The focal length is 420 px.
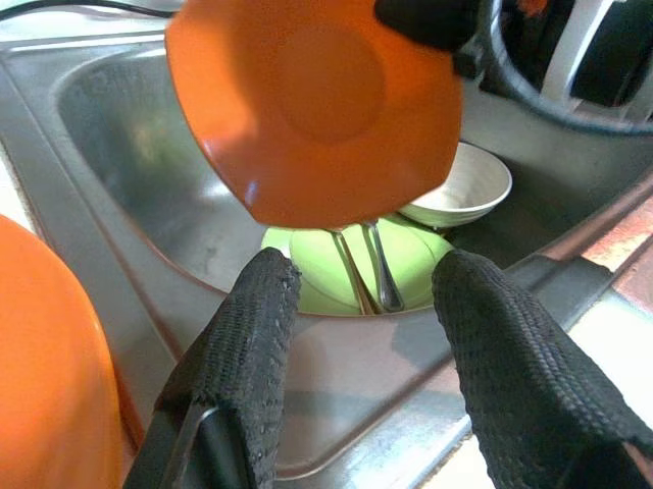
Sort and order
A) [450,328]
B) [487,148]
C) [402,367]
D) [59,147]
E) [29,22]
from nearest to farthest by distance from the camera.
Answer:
[450,328], [402,367], [59,147], [29,22], [487,148]

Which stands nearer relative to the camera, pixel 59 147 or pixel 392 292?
pixel 59 147

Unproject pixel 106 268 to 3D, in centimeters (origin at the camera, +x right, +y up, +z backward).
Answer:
(-9.2, -0.9, -16.9)

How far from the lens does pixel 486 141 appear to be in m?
0.526

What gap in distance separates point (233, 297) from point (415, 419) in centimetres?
7.8

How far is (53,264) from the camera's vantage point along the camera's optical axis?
0.151m

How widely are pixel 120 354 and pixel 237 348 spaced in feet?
0.308

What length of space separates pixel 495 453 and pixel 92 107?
363 mm

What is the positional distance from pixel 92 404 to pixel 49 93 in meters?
0.263

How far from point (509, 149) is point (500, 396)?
50.1 centimetres

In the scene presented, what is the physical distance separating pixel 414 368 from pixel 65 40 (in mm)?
401

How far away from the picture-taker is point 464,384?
0.279ft

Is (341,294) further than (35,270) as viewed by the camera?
Yes

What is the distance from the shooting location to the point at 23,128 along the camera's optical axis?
0.246m

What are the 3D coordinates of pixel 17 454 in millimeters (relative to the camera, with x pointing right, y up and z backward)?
(-84, -56, -110)

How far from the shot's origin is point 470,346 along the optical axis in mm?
82

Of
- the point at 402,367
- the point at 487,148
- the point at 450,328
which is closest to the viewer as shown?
the point at 450,328

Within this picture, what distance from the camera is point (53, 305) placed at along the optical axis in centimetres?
13.9

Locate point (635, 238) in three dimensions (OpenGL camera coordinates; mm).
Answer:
(144, 4, -191)

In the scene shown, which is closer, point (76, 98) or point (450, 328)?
point (450, 328)

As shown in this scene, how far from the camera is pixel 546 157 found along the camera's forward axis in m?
0.472

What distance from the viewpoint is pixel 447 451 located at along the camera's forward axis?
117 mm

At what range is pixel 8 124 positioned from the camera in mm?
246
